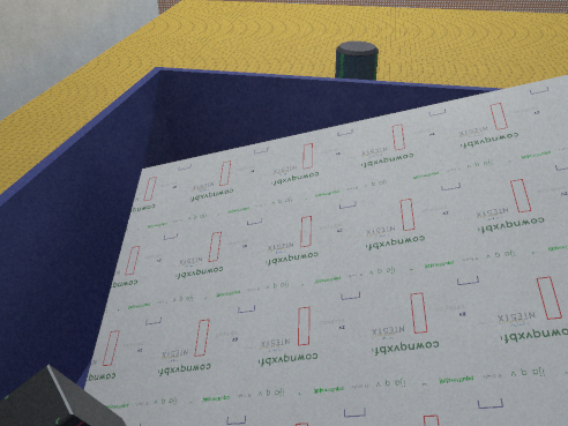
Q: Work out how far the spot at (335, 178) is from the camera's viewpoint. [millimetres]
A: 329 millimetres or so.
Q: I need to know which of the spot at (391, 122) and the spot at (136, 37) is farther from the camera.
A: The spot at (136, 37) is further away.
Q: How far back from the spot at (547, 388) is the spot at (276, 134) along the optical axis? [millimetres]
A: 291 millimetres behind.
Q: Camera distance of the spot at (107, 140)? [millimetres]
A: Depth: 421 millimetres.
Q: What's the z-distance of the spot at (163, 410) from the camera? [millimetres]
A: Close to 281 millimetres.
Q: Please give distance of the spot at (391, 122) from the spot at (335, 178). [millimetres]
A: About 51 millimetres apart.
